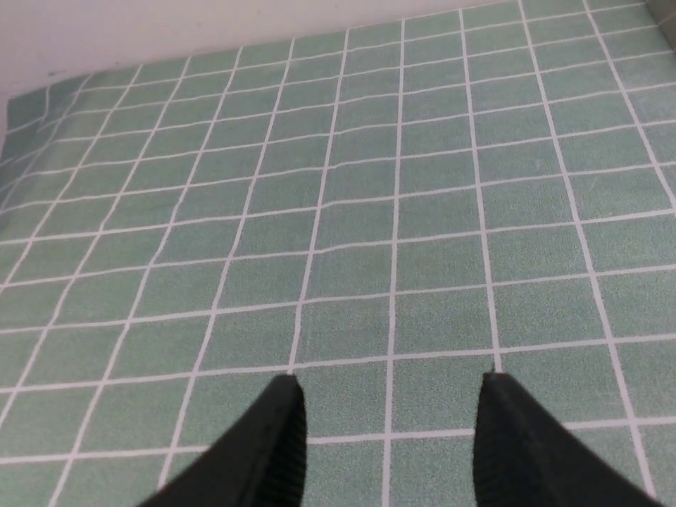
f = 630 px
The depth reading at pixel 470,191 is 36.0 centimeters.
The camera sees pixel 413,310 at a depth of 30.5 centimeters.
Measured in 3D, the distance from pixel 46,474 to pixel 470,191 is 25.3 centimeters.
